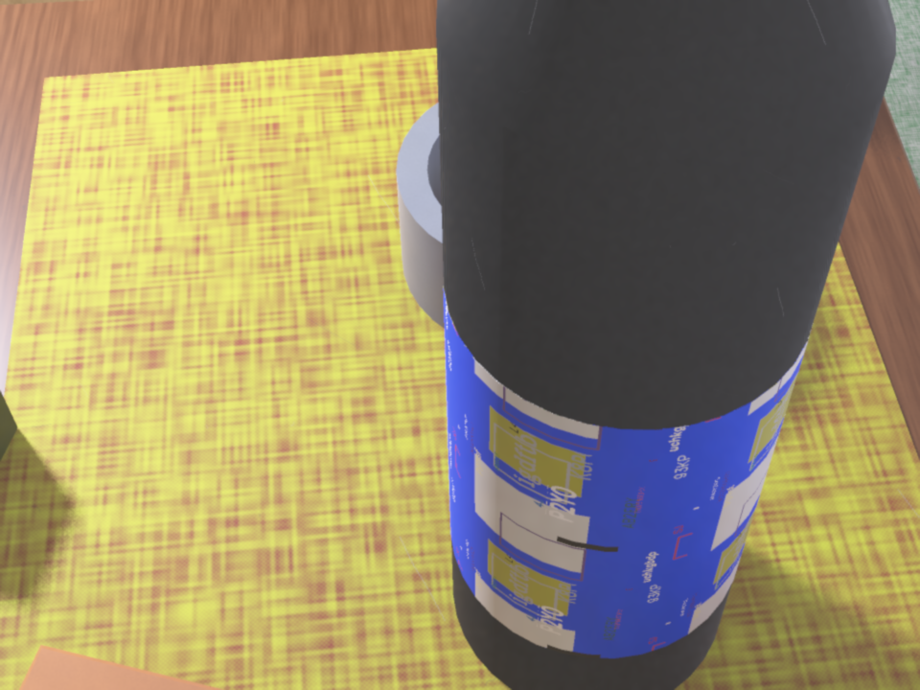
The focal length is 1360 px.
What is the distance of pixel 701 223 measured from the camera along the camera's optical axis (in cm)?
24.4

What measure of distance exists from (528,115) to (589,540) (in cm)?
13.3

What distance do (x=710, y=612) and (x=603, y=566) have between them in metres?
0.064

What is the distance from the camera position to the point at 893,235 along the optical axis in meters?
0.540

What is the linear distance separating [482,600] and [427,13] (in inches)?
12.83

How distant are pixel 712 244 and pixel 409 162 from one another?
262mm

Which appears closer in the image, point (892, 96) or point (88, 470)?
point (88, 470)

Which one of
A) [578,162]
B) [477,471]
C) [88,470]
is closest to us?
[578,162]

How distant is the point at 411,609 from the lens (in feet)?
1.446

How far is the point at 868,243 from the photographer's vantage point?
538 millimetres

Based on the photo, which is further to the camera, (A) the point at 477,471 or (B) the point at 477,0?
(A) the point at 477,471

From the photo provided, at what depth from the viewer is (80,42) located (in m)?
0.618

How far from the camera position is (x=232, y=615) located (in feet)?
1.444

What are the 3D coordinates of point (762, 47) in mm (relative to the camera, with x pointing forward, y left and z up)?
(228, -51, 50)

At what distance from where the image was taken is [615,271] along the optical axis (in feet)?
0.841

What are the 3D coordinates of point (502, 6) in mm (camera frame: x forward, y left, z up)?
(240, -8, 60)

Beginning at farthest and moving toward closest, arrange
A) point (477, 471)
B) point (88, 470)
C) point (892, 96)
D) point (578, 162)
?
point (892, 96), point (88, 470), point (477, 471), point (578, 162)

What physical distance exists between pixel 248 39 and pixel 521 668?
33.6 centimetres

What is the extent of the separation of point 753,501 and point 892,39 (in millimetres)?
142

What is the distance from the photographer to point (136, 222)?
547 millimetres

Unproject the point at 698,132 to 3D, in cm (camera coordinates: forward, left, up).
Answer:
(23.2, -4.1, 3.6)

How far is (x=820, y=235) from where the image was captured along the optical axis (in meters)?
0.265

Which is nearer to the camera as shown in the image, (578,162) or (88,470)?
(578,162)
